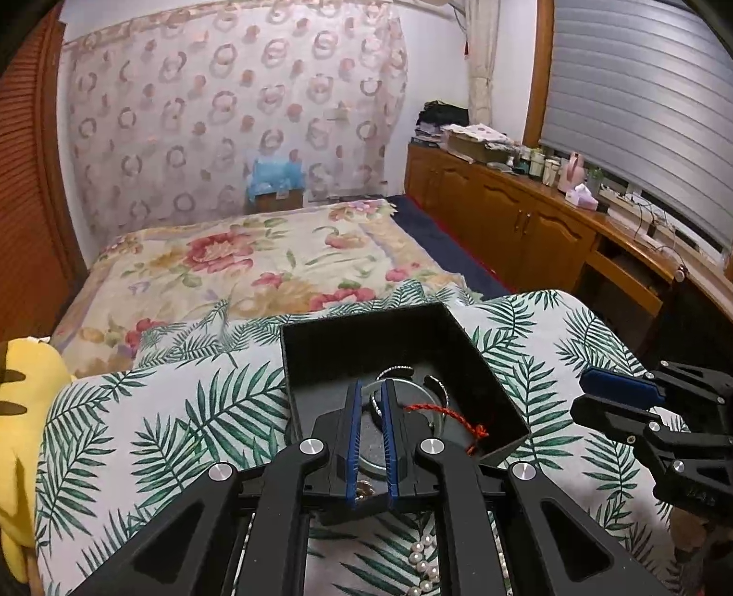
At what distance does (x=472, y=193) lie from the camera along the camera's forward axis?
1.59m

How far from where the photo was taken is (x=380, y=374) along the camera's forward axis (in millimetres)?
236

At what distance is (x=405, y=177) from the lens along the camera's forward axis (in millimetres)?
2194

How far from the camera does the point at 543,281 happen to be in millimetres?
1260

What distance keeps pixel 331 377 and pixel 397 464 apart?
0.536 feet

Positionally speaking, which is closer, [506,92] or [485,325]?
[485,325]

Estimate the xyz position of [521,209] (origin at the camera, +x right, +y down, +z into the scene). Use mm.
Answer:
(777, -457, 1303)

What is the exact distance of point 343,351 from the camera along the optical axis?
22.4 cm

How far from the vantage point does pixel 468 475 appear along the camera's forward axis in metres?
0.06

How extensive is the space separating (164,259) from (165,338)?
49.1 cm

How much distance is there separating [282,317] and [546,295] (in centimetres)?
56.5

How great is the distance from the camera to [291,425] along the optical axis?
0.651 feet

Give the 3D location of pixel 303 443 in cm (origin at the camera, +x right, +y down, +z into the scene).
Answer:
(-1.9, 4.3, 7.8)

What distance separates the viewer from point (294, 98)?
1.56 metres

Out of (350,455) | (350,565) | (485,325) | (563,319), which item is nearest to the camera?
(350,455)

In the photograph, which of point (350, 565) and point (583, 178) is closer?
point (350, 565)

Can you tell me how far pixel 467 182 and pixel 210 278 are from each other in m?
1.48

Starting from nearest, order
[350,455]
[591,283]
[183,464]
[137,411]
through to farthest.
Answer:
[350,455], [183,464], [137,411], [591,283]

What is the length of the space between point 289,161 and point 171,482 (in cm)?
200.1

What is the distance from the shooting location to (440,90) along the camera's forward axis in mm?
1814

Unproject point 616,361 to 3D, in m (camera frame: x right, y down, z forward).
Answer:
(0.313, 0.074, 0.265)

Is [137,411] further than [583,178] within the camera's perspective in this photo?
No

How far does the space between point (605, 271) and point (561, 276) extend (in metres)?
0.24
